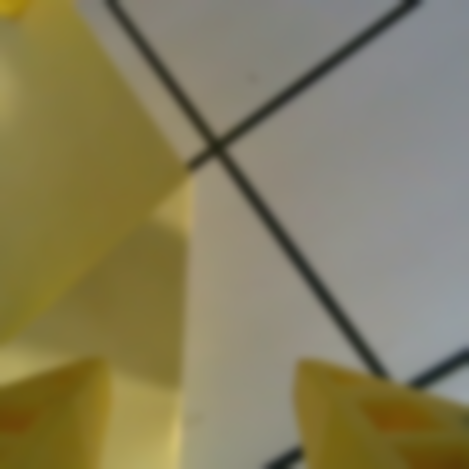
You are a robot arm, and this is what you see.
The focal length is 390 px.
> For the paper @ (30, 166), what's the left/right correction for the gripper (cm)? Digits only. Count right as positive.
-5.1
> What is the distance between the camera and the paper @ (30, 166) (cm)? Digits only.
11.6
